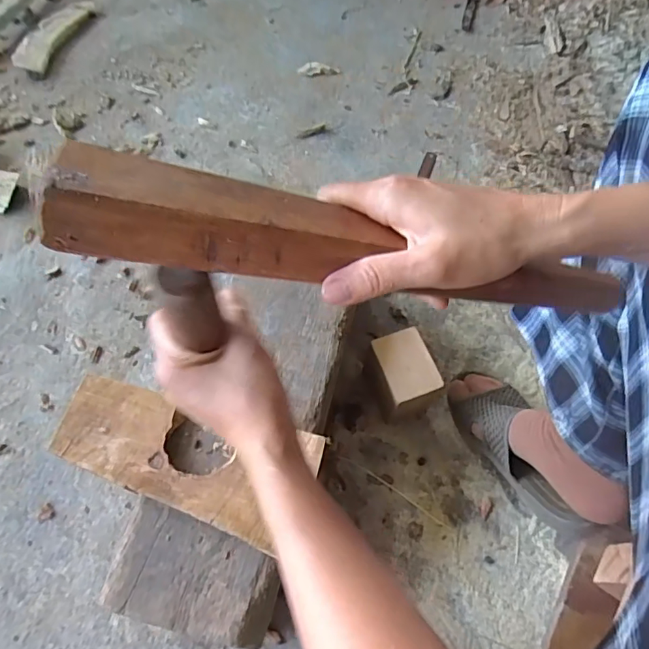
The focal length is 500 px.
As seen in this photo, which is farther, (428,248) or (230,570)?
(230,570)

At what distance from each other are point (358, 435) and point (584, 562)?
0.276 metres

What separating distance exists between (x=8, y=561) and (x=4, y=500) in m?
0.070

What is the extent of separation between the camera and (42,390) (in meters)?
0.664

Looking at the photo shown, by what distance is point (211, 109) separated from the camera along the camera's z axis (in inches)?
35.73

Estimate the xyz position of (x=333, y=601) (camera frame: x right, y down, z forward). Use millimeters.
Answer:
(4, 129, 231)

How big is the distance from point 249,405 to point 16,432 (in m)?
0.492

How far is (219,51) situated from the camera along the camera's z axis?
3.216 feet

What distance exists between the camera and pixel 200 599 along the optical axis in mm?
437

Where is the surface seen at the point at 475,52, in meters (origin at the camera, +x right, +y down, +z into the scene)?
(0.301, -0.541, 0.988)

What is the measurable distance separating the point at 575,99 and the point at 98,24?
0.951 meters

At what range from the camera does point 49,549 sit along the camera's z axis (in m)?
0.579

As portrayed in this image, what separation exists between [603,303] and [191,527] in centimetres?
39.2

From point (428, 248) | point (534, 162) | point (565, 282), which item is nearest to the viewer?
point (428, 248)

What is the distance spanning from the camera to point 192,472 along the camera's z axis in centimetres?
47.1

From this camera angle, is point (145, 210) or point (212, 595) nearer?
point (145, 210)

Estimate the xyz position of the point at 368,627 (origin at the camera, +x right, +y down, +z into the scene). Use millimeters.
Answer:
(20, 135, 222)

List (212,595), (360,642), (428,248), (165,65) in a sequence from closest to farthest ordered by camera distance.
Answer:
(360,642) < (428,248) < (212,595) < (165,65)

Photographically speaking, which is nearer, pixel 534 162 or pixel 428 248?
pixel 428 248

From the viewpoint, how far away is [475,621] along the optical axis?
1.797 ft

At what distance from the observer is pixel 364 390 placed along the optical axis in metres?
0.661

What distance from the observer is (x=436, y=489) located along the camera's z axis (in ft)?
2.008

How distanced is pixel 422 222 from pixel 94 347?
1.875 ft
